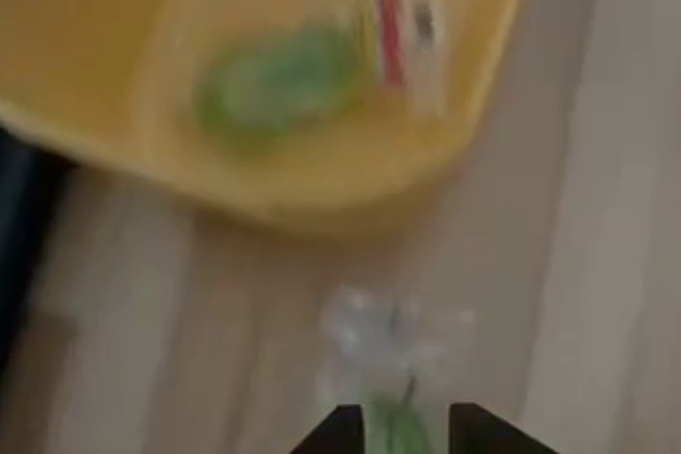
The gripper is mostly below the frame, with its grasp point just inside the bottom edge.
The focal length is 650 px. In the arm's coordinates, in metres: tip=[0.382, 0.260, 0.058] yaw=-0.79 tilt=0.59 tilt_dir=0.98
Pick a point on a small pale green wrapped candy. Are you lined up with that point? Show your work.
Small pale green wrapped candy: pixel (391, 443)
Going straight down, the gripper lands at: (408, 444)
Gap right in the image ≈ -0.004 m
Gap up in the image ≈ 0.001 m
Image right, in the arm's axes = (cos(yaw), sin(yaw)) = (cos(-0.79), sin(-0.79)) = (0.704, -0.710)
Image up, in the arm's axes = (-sin(yaw), cos(yaw)) = (0.710, 0.704)
Move = gap right × image right + gap up × image up = -0.004 × (0.704, -0.710) + 0.001 × (0.710, 0.704) = (-0.002, 0.004) m
Target = tip + move = (0.382, 0.260) + (-0.002, 0.004) = (0.380, 0.264) m
Distance to move = √((-0.002)² + 0.004²) = 0.004 m
Lined up (within 0.02 m)? 0.004 < 0.02, so yes
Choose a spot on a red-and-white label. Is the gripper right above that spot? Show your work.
Red-and-white label: pixel (407, 42)
Going straight down, the gripper lands at: (408, 444)
Gap right in the image ≈ 0.003 m
Gap up in the image ≈ 0.105 m
Image right, in the arm's axes = (cos(yaw), sin(yaw)) = (cos(-0.79), sin(-0.79)) = (0.704, -0.710)
Image up, in the arm's axes = (-sin(yaw), cos(yaw)) = (0.710, 0.704)
Move = gap right × image right + gap up × image up = 0.003 × (0.704, -0.710) + 0.105 × (0.710, 0.704) = (0.077, 0.072) m
Target = tip + move = (0.382, 0.260) + (0.077, 0.072) = (0.459, 0.332) m
Distance to move = √(0.077² + 0.072²) = 0.105 m
Lined up (within 0.02 m)? 0.105 ≥ 0.02, so no
